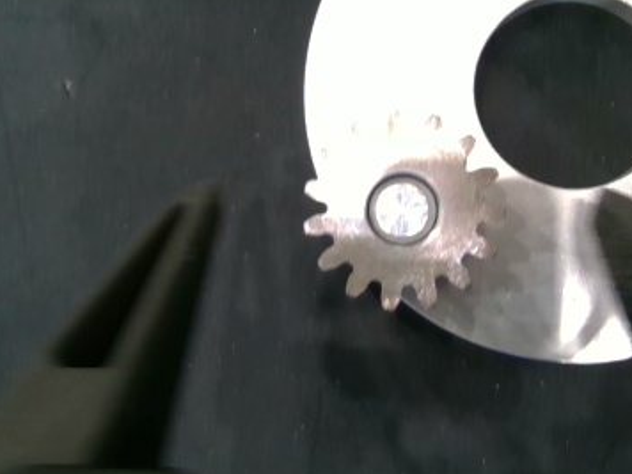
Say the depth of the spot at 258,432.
Around 161 mm.
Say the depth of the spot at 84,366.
Around 82 mm.
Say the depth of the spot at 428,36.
Around 144 mm.
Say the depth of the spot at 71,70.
Around 166 mm.
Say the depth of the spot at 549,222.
Around 142 mm.
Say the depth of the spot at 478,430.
Around 153 mm.
